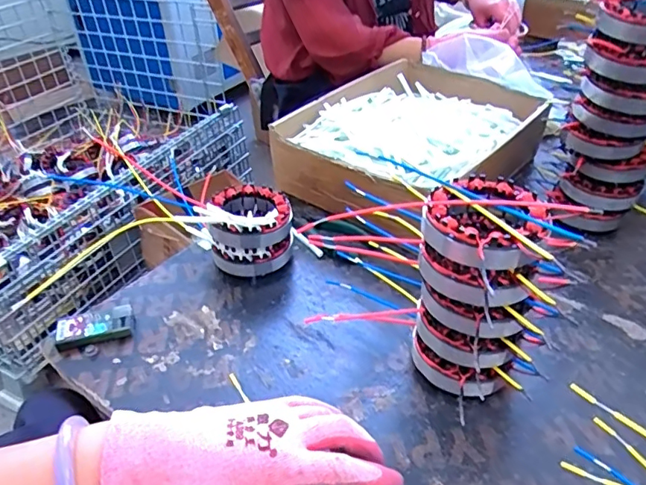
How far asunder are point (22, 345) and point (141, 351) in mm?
690

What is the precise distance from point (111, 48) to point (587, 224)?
145.8 centimetres

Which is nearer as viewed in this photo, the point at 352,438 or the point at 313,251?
the point at 352,438

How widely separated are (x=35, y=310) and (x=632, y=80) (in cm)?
105.7

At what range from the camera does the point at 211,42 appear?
1395 mm

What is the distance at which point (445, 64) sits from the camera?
0.793 m

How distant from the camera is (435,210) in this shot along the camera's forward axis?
0.366 m

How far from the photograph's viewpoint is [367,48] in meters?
0.914

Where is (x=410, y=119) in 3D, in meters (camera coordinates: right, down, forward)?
(0.112, -0.159, 0.667)

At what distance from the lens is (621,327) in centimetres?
49.5

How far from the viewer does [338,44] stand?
38.73 inches

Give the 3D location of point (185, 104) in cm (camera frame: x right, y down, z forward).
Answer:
(-41.2, -41.5, 156.4)

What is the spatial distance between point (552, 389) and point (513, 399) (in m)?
0.036

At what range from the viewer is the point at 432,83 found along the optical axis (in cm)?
81.8

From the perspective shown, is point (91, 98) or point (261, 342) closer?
point (261, 342)

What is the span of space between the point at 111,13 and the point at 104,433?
1.403 metres

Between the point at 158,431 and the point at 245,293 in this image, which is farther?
the point at 245,293

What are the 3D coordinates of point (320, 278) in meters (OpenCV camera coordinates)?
(-0.003, 0.038, 0.552)

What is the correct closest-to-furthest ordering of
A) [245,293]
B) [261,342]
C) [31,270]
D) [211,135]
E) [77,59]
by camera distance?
[261,342] < [245,293] < [31,270] < [211,135] < [77,59]

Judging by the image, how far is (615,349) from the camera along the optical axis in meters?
0.473

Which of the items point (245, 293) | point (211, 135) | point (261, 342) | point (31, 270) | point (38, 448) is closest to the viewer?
point (38, 448)

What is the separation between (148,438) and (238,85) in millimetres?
1988

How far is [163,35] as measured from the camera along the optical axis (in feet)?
4.793
